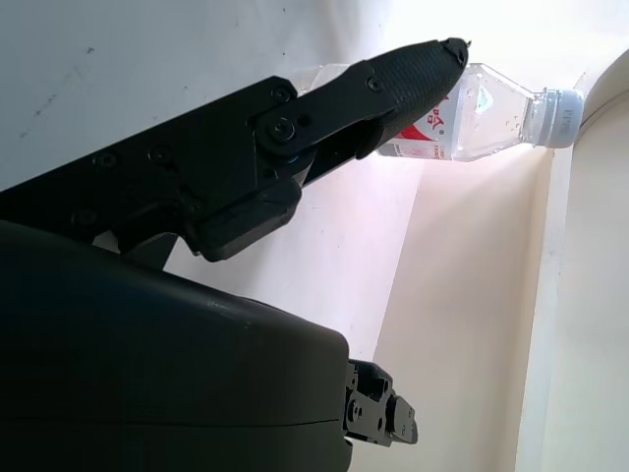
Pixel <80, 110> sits 140 mm from the camera.
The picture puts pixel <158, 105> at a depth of 170 mm.
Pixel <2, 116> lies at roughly 120 mm from the camera.
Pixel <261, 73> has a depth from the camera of 230 mm.
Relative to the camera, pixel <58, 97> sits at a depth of 133 mm.
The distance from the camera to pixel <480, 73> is 230 mm.
